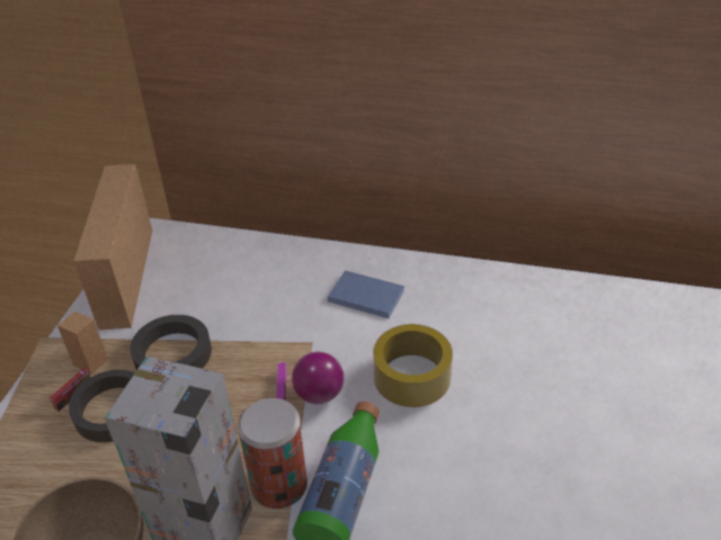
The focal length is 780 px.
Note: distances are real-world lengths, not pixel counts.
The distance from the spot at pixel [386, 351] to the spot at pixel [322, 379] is 4in.
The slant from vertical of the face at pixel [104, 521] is 52 degrees.
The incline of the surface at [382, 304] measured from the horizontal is 1 degree.
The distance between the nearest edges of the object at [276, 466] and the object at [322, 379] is 3in.
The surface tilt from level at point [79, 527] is 38 degrees.
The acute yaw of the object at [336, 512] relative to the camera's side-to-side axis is 73 degrees.
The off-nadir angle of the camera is 49 degrees.
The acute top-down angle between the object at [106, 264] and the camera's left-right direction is 86 degrees.
